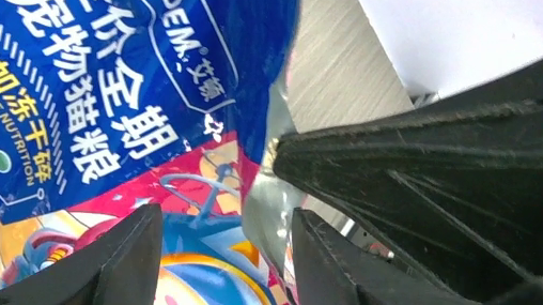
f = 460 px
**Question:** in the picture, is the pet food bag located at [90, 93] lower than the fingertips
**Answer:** no

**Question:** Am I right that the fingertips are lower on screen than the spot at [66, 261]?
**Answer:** no

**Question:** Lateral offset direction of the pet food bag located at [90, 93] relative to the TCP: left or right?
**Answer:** left

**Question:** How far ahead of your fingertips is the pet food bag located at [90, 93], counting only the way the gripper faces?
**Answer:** 2.1 in

